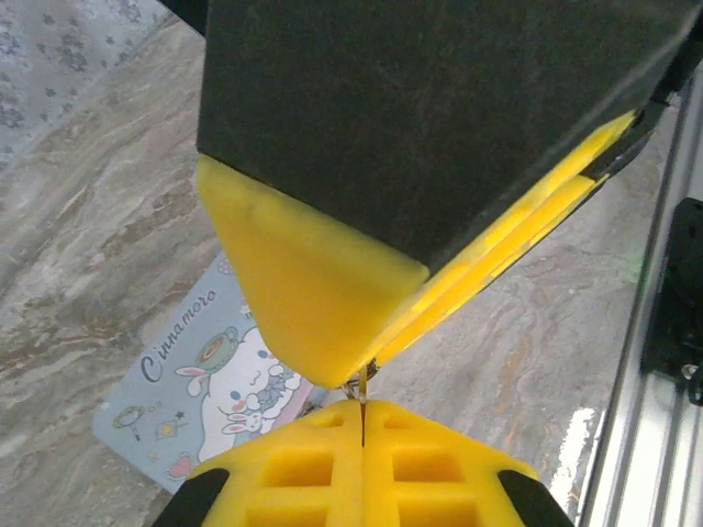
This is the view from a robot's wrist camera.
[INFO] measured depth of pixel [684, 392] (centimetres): 36.4
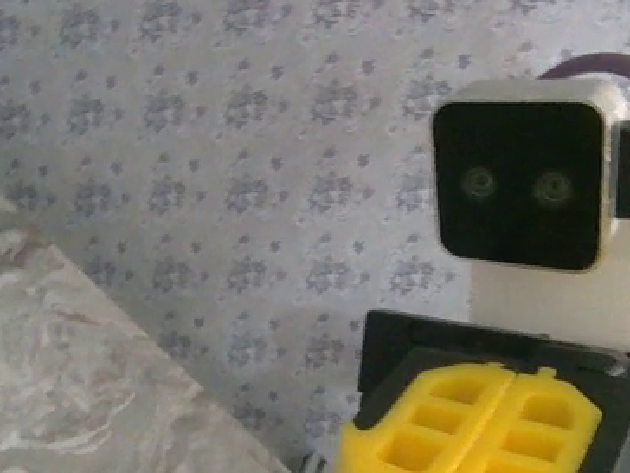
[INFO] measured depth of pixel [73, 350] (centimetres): 61.6
